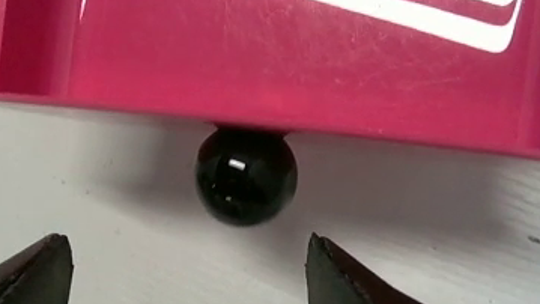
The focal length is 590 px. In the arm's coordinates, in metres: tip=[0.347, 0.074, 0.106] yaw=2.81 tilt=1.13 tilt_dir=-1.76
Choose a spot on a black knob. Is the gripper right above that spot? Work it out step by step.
Black knob: at (247, 175)
Spot straight below the gripper: (266, 276)
Error right in the picture ≈ 0.013 m (as if seen from straight overhead; perspective puts the point's pixel left of the landing spot)
Error up in the picture ≈ 0.021 m
Picture right, in the arm's axes = (cos(yaw), sin(yaw)) = (cos(2.81), sin(2.81)) = (-0.946, 0.326)
Picture up, in the arm's axes = (-sin(yaw), cos(yaw)) = (-0.326, -0.946)
Move = error right × picture right + error up × picture up = 0.013 × (-0.946, 0.326) + 0.021 × (-0.326, -0.946) = (-0.019, -0.016) m
New position = tip + move = (0.347, 0.074) + (-0.019, -0.016) = (0.328, 0.058) m
Distance to move = √((-0.019)² + (-0.016)²) = 0.025 m
Lined up (within 0.02 m)? 0.025 ≥ 0.02, so no
